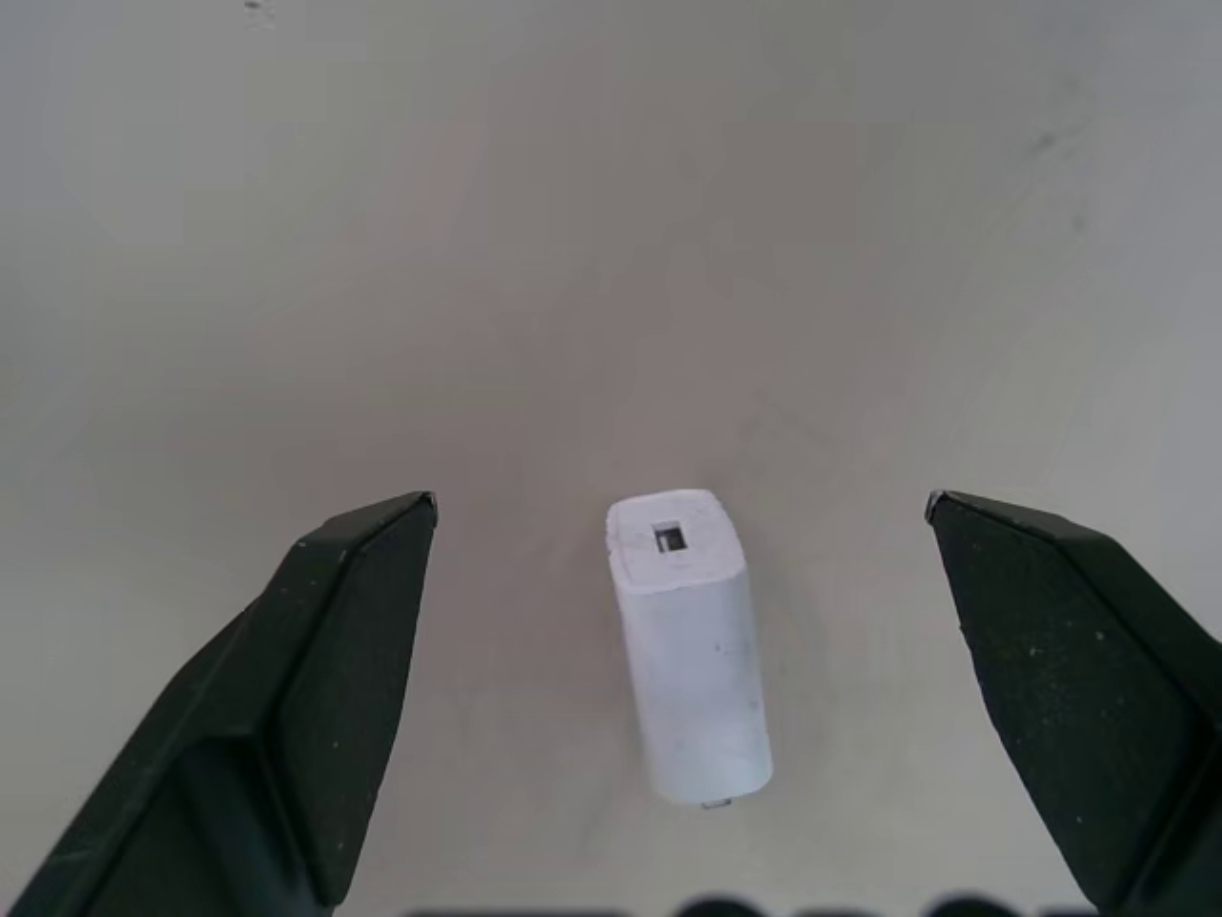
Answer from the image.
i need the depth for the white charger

4.9 in

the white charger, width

0.9 in

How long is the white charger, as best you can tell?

2.2 in

